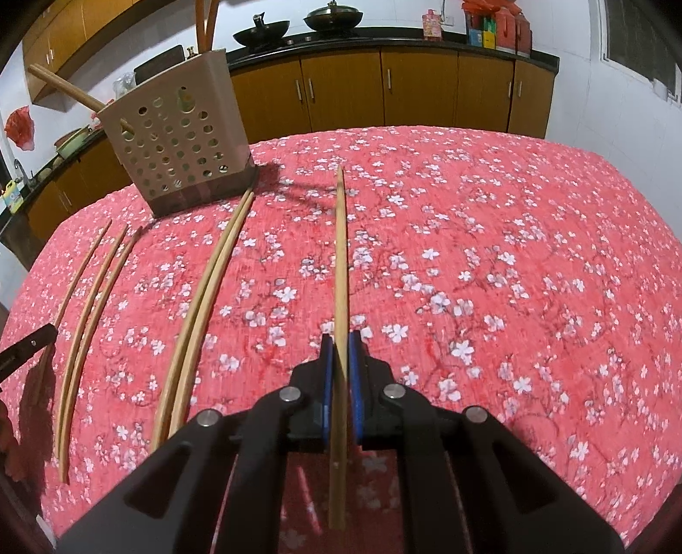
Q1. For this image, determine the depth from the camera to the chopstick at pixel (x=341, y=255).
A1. about 17.1 cm

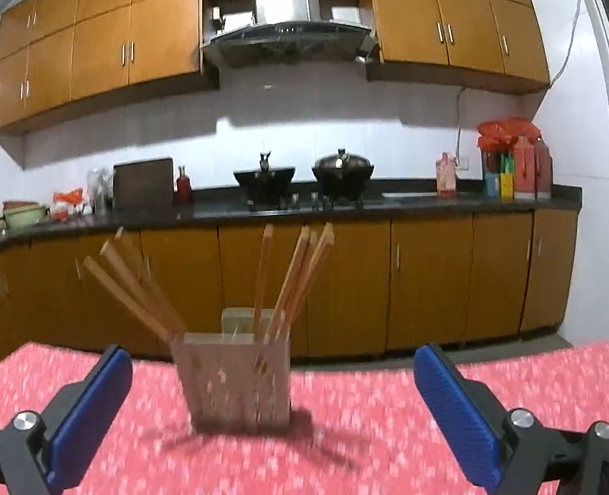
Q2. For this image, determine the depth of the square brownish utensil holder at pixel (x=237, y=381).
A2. about 35.9 cm

